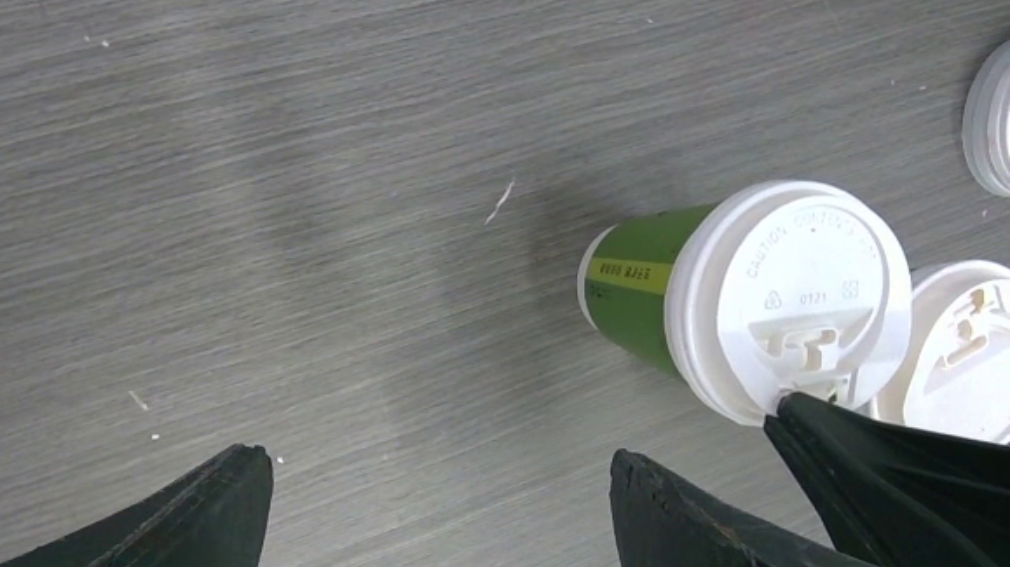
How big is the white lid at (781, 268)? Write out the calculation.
Real span ≈ 7.4 cm
Opposite edges: (766, 183), (803, 389)
Span in the image = √((803 - 766)² + (389 - 183)²) = 209 px
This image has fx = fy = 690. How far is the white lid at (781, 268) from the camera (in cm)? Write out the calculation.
Depth = focal length × real span / span in the image = 690 × 7.4 / 209 = 24.4 cm
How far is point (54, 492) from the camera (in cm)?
29.6
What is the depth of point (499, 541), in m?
0.363
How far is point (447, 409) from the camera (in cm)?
33.9
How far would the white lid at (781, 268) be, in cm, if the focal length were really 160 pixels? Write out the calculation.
Depth = focal length × real span / span in the image = 160 × 7.4 / 209 = 5.7 cm
